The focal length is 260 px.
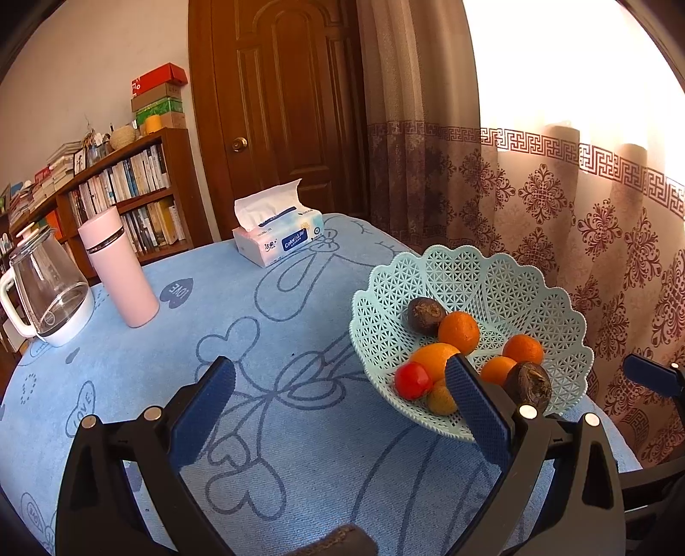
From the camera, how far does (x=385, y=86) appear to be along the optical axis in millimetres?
695

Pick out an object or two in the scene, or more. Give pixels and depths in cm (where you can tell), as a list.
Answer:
- pink flask (120, 274): 24.7 cm
- wooden door (282, 107): 98.6 cm
- tomato (412, 381): 16.1 cm
- glass kettle (47, 295)
- basket (492, 278): 25.5 cm
- tissue box (278, 240): 37.7 cm

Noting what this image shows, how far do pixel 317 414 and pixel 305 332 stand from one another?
0.094m

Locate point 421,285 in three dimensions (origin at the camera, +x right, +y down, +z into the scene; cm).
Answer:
(8.5, 0.4, 26.7)

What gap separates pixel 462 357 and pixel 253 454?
0.526 ft

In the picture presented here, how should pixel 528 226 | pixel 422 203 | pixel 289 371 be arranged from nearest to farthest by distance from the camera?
pixel 289 371, pixel 528 226, pixel 422 203

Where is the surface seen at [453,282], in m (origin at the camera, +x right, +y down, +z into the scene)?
(0.124, 0.001, 0.269)

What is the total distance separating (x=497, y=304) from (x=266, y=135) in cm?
117.3

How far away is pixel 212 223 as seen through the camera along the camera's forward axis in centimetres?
120.4

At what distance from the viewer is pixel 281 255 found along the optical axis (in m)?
0.389

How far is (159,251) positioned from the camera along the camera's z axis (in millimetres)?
1023

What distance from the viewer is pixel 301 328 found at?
0.266 metres

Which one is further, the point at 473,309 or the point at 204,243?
the point at 204,243

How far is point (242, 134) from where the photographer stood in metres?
1.016

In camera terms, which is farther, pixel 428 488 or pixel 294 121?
pixel 294 121

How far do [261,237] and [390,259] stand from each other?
7.25 inches

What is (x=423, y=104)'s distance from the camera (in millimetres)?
675

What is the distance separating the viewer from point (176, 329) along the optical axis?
0.275 m
